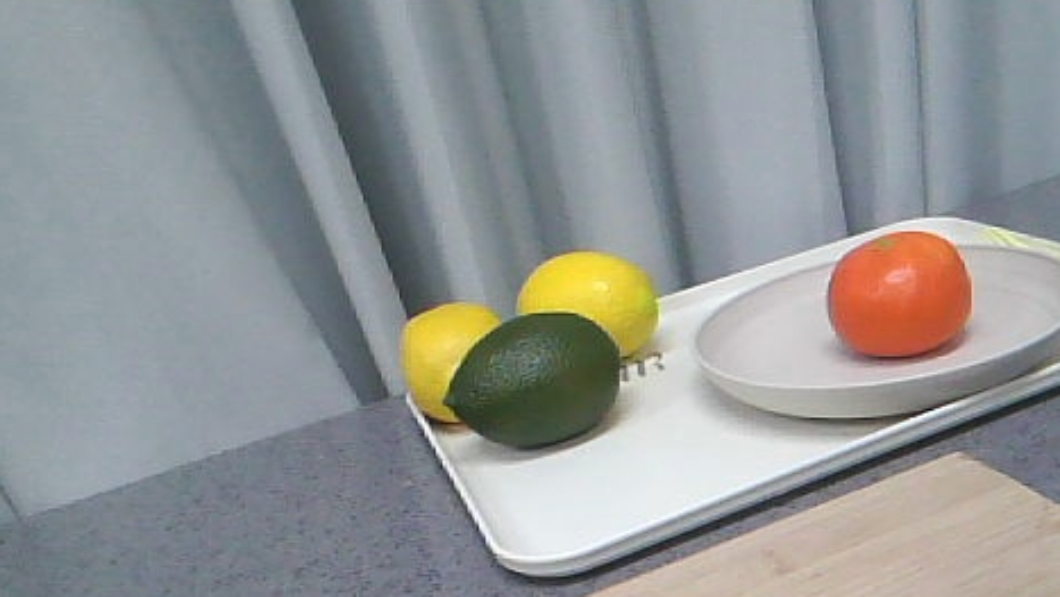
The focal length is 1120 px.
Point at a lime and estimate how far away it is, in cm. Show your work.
Pixel: (534, 384)
Endpoints: (483, 437), (596, 325)
Span in the image = sqrt((596 - 483)**2 + (437 - 325)**2) = 159 px
Physical span ~ 7.8 cm
Distance from the camera = focal length * physical span / span in the image = 1120 * 7.8 / 159 = 54.9 cm
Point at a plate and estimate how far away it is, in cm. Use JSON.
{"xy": [770, 350], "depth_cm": 63.2}
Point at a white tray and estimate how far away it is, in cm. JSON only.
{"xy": [679, 455], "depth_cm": 53.3}
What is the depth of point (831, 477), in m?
0.486
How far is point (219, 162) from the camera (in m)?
0.605
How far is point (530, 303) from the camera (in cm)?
63.4
